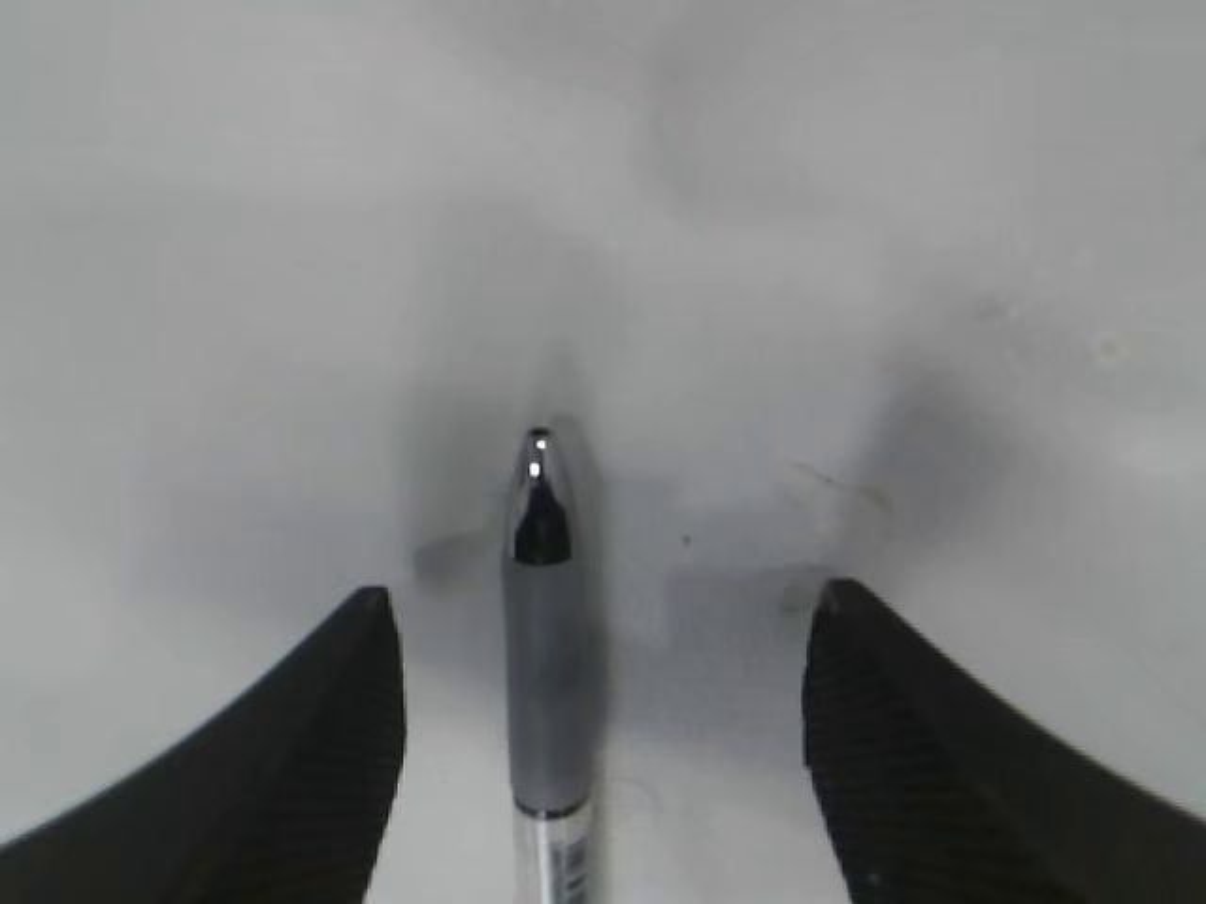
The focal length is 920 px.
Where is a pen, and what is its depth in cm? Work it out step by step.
Position in the image: (551, 648)
Edges: (508, 667), (593, 664)
Size in the image = √((593 - 508)² + (667 - 664)²) = 85 px
True size ≈ 1.2 cm
Distance from the camera = focal length · true size / size in the image = 920 · 1.2 / 85 = 13.0 cm
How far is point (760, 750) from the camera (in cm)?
13.8
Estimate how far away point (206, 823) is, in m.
0.069
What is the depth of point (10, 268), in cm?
12.0
